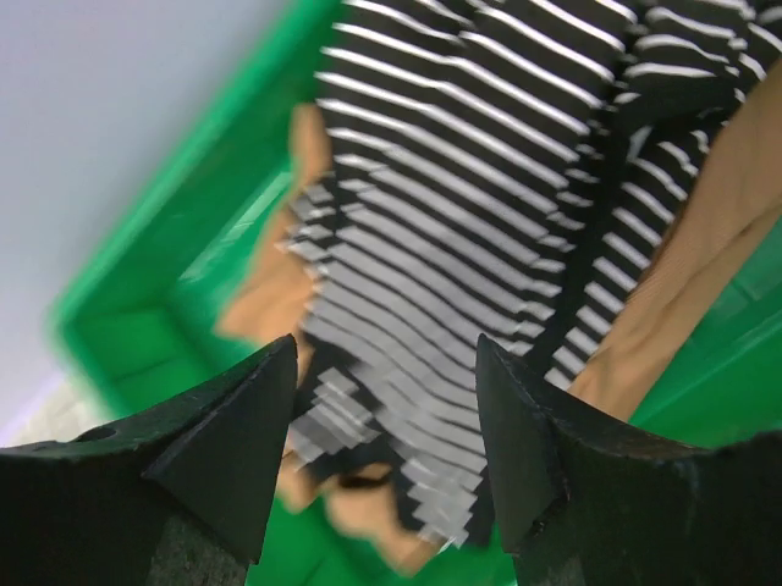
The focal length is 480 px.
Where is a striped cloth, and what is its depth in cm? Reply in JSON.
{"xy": [522, 141], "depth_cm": 16.7}
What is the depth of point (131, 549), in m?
0.064
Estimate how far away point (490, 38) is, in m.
0.161
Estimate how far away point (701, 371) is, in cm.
20.8
